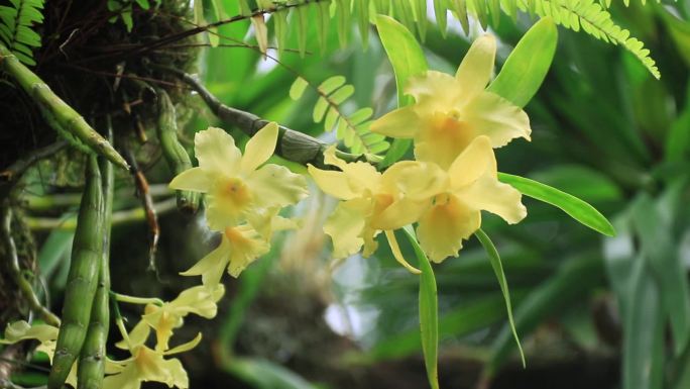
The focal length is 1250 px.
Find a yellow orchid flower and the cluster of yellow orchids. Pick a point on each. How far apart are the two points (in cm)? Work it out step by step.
Yellow orchid flower: at (456, 109), depth ≈ 56.0 cm
Cluster of yellow orchids: at (436, 166), depth ≈ 54.5 cm
Difference across the image ≈ 2.8 cm
Depth difference = 56.0 - 54.5 = 1.5 cm
Straight-line distance = √(difference across the image² + depth difference²) = √(2.8² + 1.5²) = 3.2 cm
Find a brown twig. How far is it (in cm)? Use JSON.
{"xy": [145, 205], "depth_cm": 66.8}
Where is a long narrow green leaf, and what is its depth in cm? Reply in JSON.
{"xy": [403, 70], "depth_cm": 58.3}
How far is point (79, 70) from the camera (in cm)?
67.5
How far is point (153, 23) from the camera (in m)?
0.691
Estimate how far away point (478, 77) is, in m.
0.565
